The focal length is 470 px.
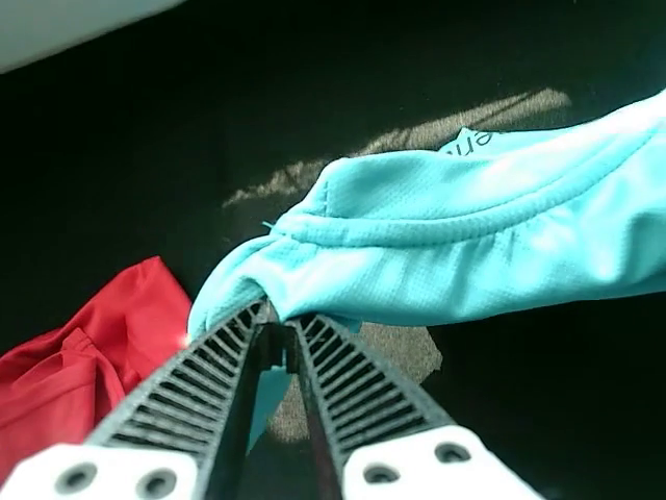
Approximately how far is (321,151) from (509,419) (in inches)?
9.40

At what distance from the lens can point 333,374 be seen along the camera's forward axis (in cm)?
10.3

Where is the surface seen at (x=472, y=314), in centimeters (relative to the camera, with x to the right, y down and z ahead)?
(4.8, 2.3, 15.1)

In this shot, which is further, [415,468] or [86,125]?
[86,125]

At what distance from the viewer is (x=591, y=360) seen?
307 mm

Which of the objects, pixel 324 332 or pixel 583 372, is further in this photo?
pixel 583 372

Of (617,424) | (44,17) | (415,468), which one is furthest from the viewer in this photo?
(44,17)

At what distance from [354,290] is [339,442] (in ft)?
0.19

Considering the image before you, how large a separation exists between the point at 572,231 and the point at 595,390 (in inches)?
7.90

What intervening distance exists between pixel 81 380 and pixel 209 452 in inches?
12.52

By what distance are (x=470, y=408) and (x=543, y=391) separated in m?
0.05

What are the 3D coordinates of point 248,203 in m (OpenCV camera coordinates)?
(-0.061, -0.033, 0.390)

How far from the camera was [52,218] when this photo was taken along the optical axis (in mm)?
432

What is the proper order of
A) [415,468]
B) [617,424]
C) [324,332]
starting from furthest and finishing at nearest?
1. [617,424]
2. [324,332]
3. [415,468]

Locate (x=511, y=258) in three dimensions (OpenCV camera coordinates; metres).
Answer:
(0.061, 0.005, 0.152)

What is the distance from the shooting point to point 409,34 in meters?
0.40

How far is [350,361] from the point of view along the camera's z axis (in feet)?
0.35

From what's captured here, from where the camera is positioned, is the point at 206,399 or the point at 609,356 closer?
the point at 206,399

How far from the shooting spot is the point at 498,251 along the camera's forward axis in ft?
0.50

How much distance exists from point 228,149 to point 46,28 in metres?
0.23

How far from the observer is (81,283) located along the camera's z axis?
40.6 cm

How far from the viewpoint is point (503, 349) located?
12.59 inches

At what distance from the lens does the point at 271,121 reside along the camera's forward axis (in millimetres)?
405
